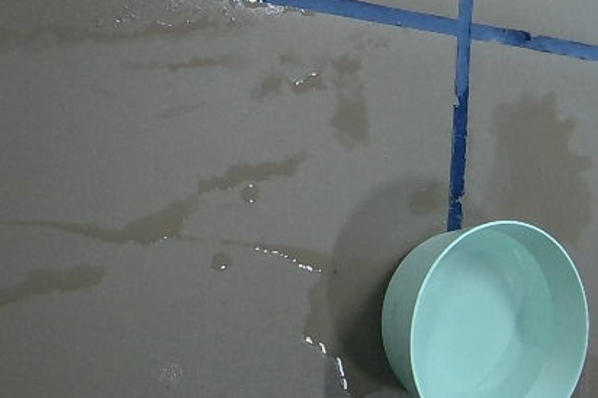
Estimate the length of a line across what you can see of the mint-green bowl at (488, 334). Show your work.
Actual size ≈ 12.0 cm
Edges: (387, 361), (588, 314)
Size in pixels = √((588 - 387)² + (361 - 314)²) = 206 px
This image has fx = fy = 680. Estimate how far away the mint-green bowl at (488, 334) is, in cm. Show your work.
Distance from the camera = focal length · actual size / size in pixels = 680 · 12.0 / 206 = 39.6 cm
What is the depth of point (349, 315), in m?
0.372
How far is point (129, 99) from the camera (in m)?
0.329
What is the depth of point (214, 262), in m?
0.343
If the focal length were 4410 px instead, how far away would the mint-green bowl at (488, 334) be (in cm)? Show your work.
Distance from the camera = focal length · actual size / size in pixels = 4410 · 12.0 / 206 = 256.9 cm
